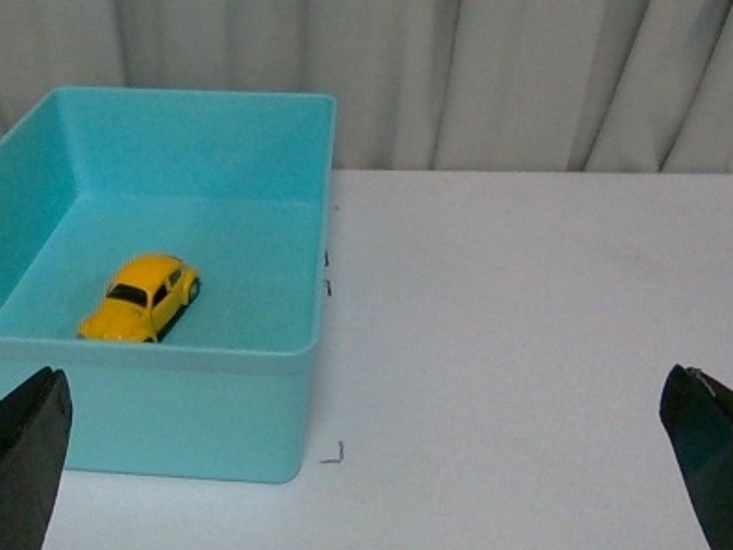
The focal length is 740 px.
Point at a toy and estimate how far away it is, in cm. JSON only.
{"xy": [152, 289], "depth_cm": 46.5}
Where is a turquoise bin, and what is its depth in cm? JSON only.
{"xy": [111, 175], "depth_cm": 63.5}
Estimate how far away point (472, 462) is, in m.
0.414
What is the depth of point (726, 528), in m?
0.088
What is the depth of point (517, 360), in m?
0.487
